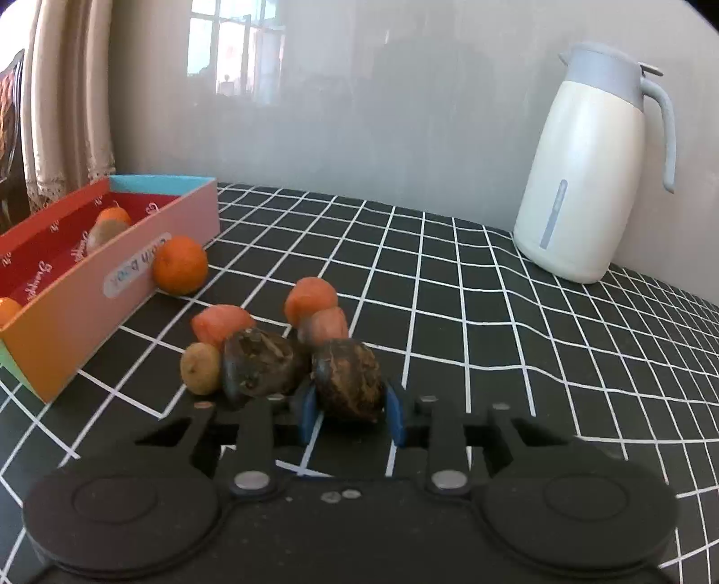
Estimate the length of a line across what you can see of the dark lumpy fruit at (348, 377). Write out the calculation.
Physical span ≈ 3.4 cm
Edge pixels: (348, 338), (348, 420)
Span in pixels = 420 - 338 = 82 px
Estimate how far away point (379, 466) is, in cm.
14.5
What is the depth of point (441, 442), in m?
0.070
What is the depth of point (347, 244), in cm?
32.4
